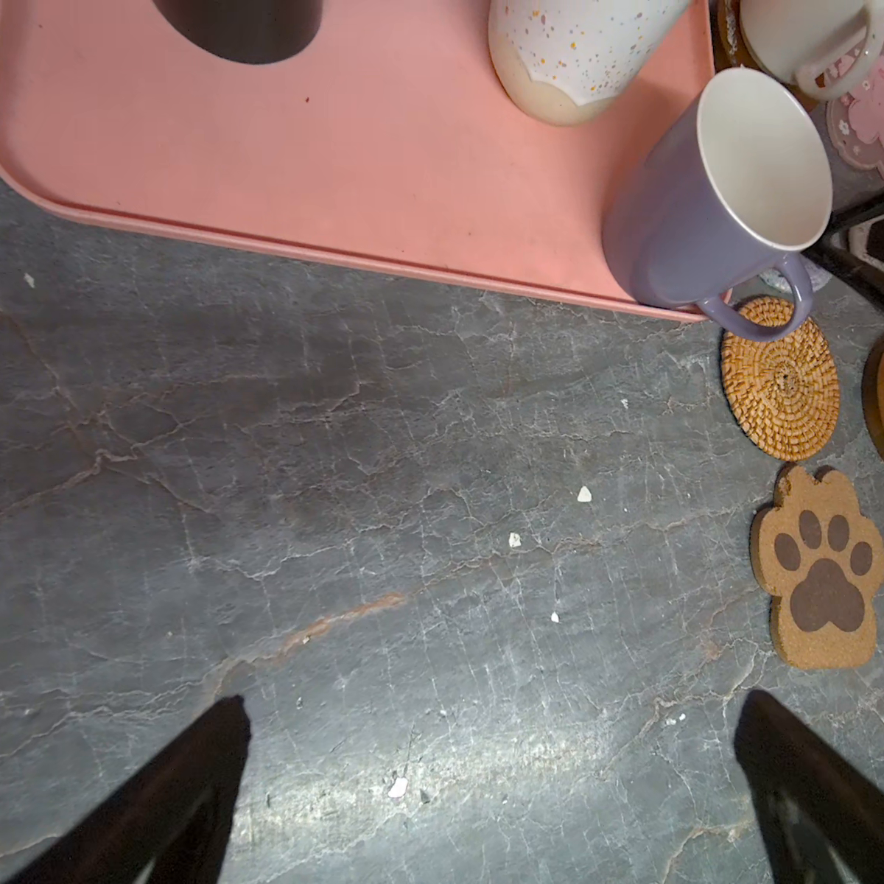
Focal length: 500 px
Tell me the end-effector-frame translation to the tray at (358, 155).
66 mm left; 94 mm up; 231 mm forward.
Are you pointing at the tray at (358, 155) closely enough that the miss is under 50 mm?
No.
